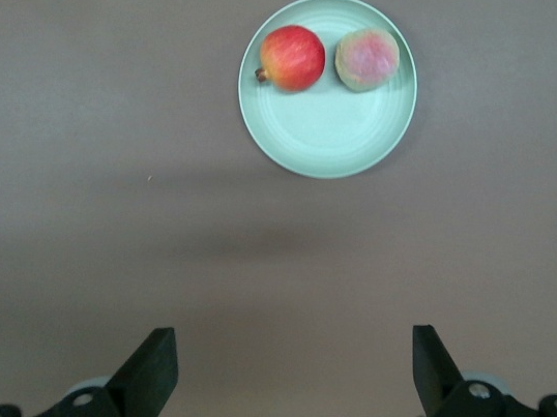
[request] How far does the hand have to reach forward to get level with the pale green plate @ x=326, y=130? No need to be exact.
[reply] about 0.38 m
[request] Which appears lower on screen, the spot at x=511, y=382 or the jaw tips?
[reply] the spot at x=511, y=382
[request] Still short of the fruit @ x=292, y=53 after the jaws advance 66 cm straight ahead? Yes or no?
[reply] no
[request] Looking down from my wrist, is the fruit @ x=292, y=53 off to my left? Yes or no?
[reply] yes
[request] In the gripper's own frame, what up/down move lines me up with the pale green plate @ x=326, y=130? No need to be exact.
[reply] up 0.09 m
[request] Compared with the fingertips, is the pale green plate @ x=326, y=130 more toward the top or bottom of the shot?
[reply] top
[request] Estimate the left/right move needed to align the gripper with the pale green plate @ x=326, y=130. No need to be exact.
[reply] right 0.02 m
